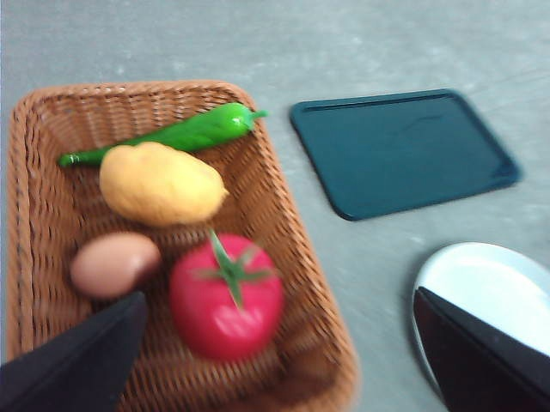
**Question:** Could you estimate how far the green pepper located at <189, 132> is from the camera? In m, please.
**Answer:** 0.340 meters

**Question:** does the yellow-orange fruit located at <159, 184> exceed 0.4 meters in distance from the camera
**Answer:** No

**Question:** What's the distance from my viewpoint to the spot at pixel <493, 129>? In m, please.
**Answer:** 0.537 meters

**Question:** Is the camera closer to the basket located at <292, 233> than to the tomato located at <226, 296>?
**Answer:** No

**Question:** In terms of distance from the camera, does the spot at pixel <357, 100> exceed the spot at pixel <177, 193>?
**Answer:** Yes

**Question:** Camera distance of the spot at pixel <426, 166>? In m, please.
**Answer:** 0.460 meters

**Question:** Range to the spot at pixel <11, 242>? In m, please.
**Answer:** 0.251 meters

